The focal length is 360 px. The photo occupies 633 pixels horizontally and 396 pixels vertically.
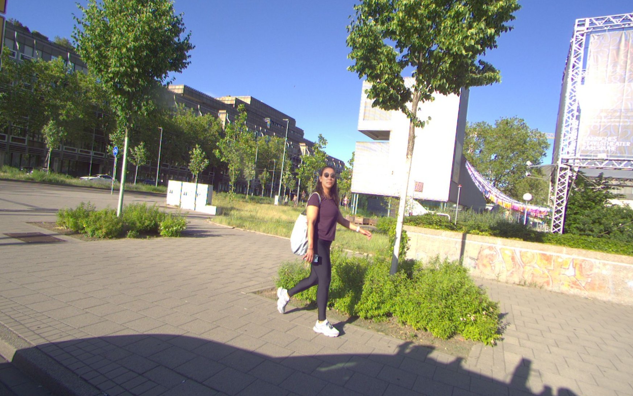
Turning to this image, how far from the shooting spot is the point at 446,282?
17.7 ft

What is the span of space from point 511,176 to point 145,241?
68.9 meters

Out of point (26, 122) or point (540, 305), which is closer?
point (540, 305)

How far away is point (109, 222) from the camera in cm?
791

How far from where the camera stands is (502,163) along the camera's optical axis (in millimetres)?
72670

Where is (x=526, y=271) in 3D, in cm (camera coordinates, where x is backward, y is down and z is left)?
(-772, 155, -458)

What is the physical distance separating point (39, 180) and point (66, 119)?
89.2 feet

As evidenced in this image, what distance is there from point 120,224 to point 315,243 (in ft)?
19.8

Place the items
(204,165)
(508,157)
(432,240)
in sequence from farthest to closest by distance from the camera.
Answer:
1. (508,157)
2. (204,165)
3. (432,240)

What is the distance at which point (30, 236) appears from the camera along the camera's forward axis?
286 inches

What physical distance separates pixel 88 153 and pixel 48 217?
66.6 metres

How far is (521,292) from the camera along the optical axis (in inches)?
275

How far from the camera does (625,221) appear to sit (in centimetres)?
1238

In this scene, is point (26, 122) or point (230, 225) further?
point (26, 122)

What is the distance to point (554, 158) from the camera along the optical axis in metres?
15.5

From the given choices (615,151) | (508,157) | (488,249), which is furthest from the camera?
(508,157)

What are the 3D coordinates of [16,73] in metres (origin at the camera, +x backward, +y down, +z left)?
(-48.26, -15.78, 39.68)

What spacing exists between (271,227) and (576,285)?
849 centimetres

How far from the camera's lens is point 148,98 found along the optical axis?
9.27m

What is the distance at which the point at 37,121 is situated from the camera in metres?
48.1

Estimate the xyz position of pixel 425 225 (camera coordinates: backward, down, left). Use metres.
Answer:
(-9.51, 0.72, -2.92)

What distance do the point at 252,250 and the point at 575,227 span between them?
1290 centimetres
